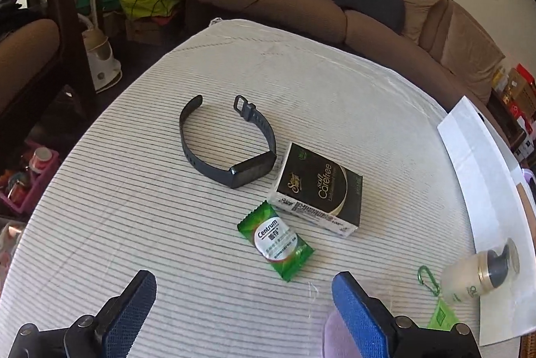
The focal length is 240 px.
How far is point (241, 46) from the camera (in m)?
0.314
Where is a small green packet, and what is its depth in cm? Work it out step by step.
Position in the image: (278, 243)
Edges: (249, 213), (300, 267)
Span in pixels = √((300 − 249)² + (267 − 213)²) = 74 px
Real span ≈ 5.5 cm
Depth = focal length × real span / span in pixels = 240 × 5.5 / 74 = 17.8 cm
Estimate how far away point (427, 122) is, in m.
0.344
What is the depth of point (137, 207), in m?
0.168
